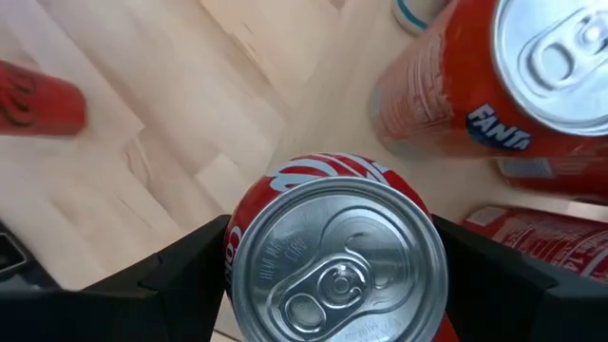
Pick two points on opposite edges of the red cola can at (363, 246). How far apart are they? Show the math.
Real size: about 5.7 cm
Endpoints: (225, 246), (442, 247)
Size in pixels = sqrt((442 - 225)^2 + (247 - 246)^2) = 217 px
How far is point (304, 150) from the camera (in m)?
0.202
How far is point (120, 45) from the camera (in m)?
0.343
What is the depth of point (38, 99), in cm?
26.9
